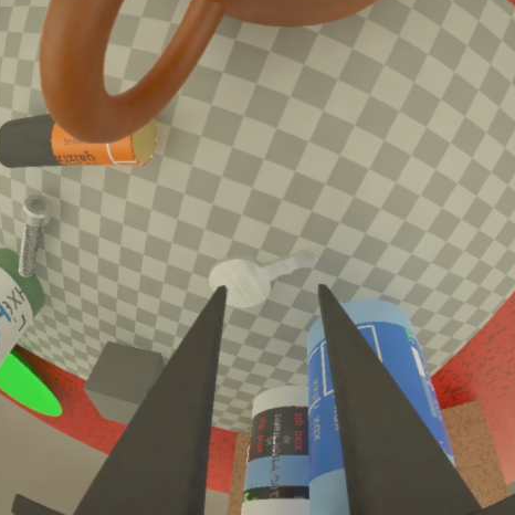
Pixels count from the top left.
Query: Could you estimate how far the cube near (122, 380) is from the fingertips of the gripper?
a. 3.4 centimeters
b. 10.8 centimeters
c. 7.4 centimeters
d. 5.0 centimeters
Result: b
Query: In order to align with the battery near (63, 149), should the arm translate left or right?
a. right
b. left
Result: b
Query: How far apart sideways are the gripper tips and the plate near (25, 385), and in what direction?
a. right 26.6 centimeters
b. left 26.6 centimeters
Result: b
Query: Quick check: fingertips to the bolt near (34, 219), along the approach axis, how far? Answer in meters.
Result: 0.008 meters
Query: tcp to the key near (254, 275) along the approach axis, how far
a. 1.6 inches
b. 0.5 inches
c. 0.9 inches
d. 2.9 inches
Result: b
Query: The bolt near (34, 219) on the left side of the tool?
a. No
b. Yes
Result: b
